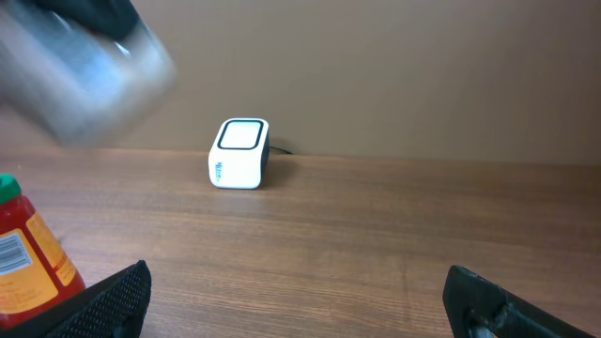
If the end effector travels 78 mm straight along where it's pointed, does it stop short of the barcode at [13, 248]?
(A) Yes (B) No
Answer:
A
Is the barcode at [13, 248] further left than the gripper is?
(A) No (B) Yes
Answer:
B
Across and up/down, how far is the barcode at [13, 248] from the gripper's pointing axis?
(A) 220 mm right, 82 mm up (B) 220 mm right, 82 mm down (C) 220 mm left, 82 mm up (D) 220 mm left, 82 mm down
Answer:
D
